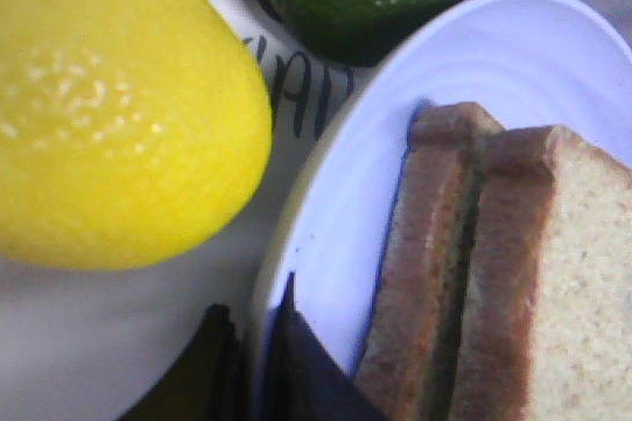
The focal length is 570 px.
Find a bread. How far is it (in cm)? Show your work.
Location: (405, 371)
Edge pixels: (383, 261), (464, 277)
Apparent size = √((464 - 383)² + (277 - 261)²) = 83 px
Actual size ≈ 2.2 cm
Distance = focal length × actual size / apparent size = 570 × 2.2 / 83 = 15.1 cm
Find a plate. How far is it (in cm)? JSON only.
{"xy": [529, 53], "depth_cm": 18.8}
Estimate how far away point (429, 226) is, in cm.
15.8
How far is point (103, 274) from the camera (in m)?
0.14
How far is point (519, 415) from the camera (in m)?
0.14
